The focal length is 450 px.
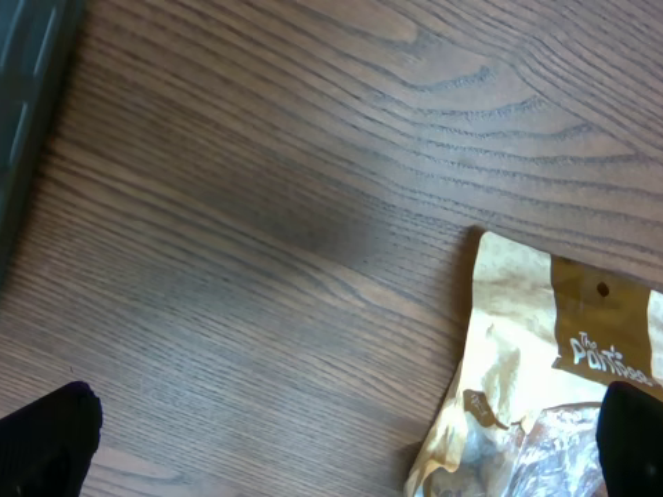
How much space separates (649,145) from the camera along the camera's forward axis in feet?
0.74

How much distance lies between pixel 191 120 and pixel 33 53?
6.8 cm

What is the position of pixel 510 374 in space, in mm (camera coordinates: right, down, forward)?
(89, 63, 219)

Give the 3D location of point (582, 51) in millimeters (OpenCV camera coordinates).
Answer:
(123, -96, 214)

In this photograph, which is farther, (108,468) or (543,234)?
(108,468)

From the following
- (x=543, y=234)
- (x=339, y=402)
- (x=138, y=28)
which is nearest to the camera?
(x=138, y=28)

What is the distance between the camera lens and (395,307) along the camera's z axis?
9.74 inches

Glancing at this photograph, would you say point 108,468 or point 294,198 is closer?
point 294,198

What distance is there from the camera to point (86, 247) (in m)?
0.23

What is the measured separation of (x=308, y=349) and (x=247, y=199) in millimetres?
90

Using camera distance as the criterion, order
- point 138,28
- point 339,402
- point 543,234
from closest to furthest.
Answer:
point 138,28
point 543,234
point 339,402

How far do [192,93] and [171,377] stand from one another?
0.506ft

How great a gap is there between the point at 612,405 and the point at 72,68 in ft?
0.81

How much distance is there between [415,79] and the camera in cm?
21.6

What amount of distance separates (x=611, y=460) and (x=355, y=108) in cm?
17.8

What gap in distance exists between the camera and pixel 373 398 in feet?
0.86

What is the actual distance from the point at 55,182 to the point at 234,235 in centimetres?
9.1

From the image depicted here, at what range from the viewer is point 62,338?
0.813 ft

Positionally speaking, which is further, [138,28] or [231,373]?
[231,373]

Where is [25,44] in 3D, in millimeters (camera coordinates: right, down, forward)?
(-107, -71, 159)

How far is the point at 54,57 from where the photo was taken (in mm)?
185

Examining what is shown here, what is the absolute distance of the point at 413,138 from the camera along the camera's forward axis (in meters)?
0.22

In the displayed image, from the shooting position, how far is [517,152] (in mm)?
226
